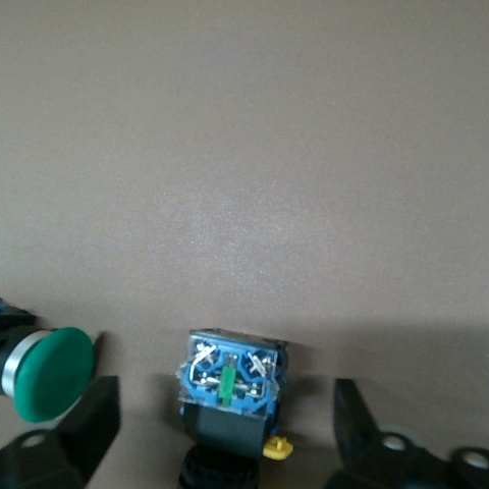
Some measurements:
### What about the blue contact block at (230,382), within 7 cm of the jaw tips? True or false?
True

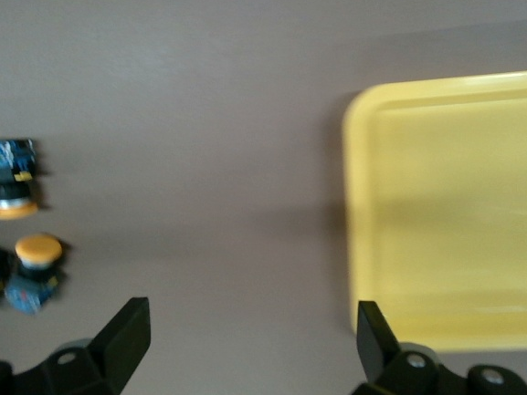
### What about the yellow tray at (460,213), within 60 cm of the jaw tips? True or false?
True

